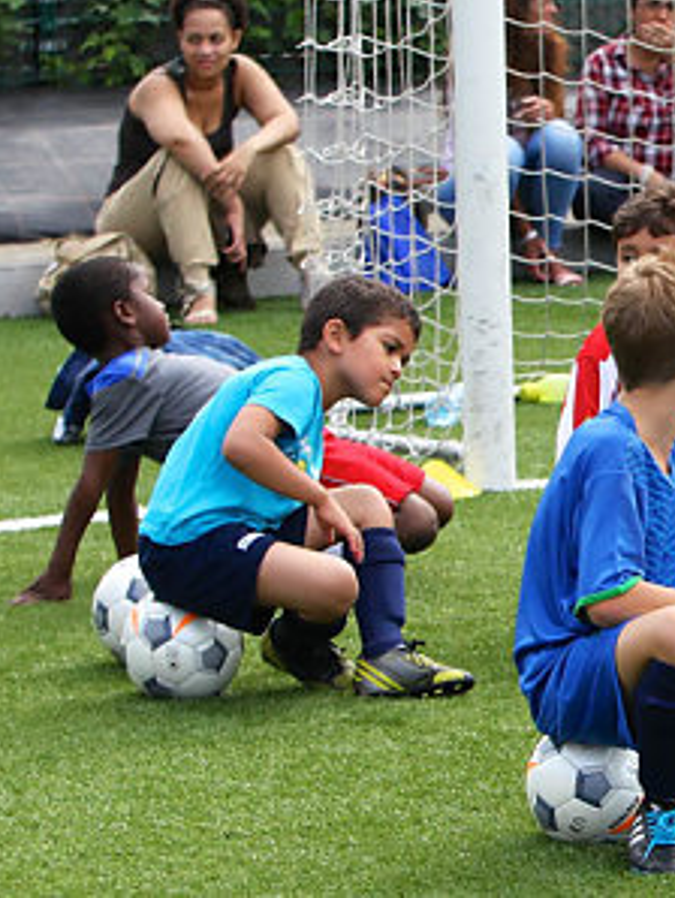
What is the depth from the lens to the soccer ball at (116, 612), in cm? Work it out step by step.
Opposite edges: (137, 558), (99, 639)
Physical span across the line of sight ≈ 19.4 cm
Apparent span = √((137 − 99)² + (639 − 558)²) = 89 px
Focal length ≈ 3770 px
Depth = focal length × physical span / apparent span = 3770 × 19.4 / 89 = 821.8 cm
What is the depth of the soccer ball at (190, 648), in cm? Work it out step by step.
Opposite edges: (122, 648), (243, 648)
Physical span across the line of sight ≈ 25.1 cm
Apparent span = 243 − 122 = 121 px
Depth = focal length × physical span / apparent span = 3770 × 25.1 / 121 = 782.0 cm
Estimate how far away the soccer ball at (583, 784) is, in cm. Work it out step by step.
Opposite edges: (524, 790), (641, 790)
Physical span across the line of sight ≈ 19.1 cm
Apparent span = 641 − 524 = 117 px
Depth = focal length × physical span / apparent span = 3770 × 19.1 / 117 = 615.4 cm
